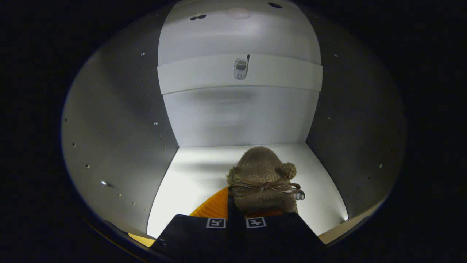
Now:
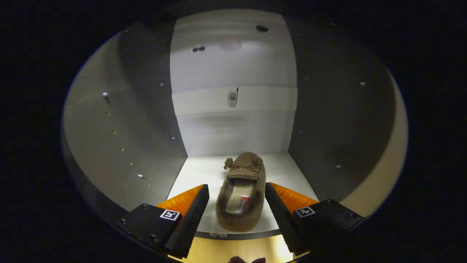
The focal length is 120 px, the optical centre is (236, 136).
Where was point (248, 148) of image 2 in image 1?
[258, 136]
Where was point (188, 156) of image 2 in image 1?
[179, 147]
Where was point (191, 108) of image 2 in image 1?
[184, 82]
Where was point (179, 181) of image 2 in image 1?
[166, 183]
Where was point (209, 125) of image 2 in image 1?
[206, 105]
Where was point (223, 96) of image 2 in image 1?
[227, 65]
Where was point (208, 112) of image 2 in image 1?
[206, 87]
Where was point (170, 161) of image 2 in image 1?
[153, 156]
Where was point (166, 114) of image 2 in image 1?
[148, 91]
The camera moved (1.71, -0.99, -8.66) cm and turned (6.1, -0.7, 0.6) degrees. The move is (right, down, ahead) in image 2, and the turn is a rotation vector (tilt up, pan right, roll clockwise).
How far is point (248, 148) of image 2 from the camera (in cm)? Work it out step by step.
In image 1: (258, 136)
Lens distortion: small
Corrected for the turn = (258, 136) rotated by (-6.1, 0.7, -0.6) degrees = (260, 149)
Parallax in x = 260 - 248 = 12 px
Pixels from centre = 260 - 236 = 24 px
Depth = (focal length * move right - pixels from centre * move ahead) / parallax = (120 * 1.71 - 24 * (-8.66)) / 12 = (205.2 - (-207.84)) / 12 = 413.04 / 12 = 34.4 cm
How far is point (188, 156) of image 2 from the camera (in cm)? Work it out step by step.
In image 1: (179, 147)
Lens distortion: too large to triangulate
Depth: about 35.6 cm
